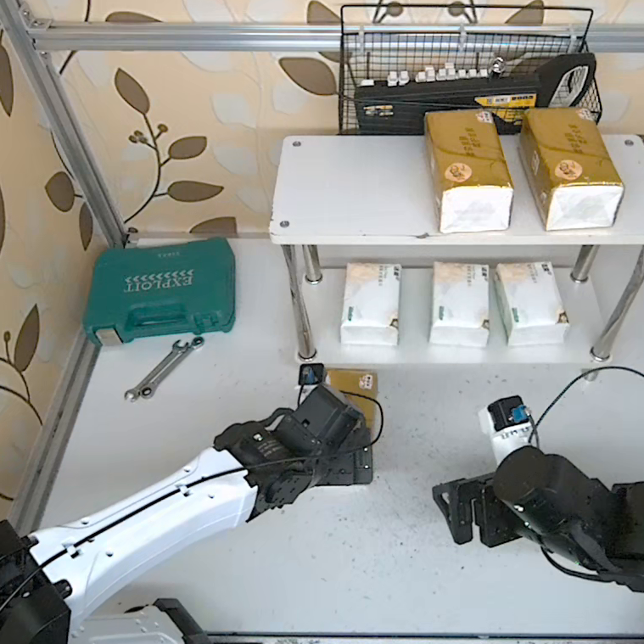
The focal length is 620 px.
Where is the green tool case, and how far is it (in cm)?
(185, 288), 108.8 cm
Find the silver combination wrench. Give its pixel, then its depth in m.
(143, 390), 1.012 m
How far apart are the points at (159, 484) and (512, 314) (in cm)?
60.6
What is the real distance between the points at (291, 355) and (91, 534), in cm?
53.7
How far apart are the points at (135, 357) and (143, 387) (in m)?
0.070
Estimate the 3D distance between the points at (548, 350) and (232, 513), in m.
0.598
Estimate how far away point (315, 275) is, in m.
1.074
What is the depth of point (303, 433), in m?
0.639
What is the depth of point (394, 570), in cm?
84.0
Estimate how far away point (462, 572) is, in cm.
84.1
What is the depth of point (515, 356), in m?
0.978
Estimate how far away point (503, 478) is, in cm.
56.6
